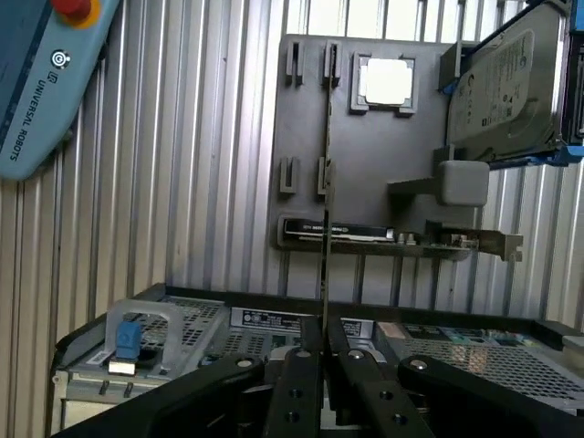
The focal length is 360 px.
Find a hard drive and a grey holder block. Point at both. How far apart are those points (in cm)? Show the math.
Hard drive: pixel (507, 102), depth: about 26.0 cm
Grey holder block: pixel (459, 184), depth: about 22.7 cm
Gap in the image plane: about 8.2 cm
Depth gap = 26.0 - 22.7 = 3.3 cm
Straight-line distance = sqrt(gap in the image plane^2 + depth gap^2) = sqrt(8.2^2 + 3.3^2) = 8.8 cm
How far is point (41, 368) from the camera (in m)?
0.38
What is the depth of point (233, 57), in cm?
36.5
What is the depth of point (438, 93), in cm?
35.9
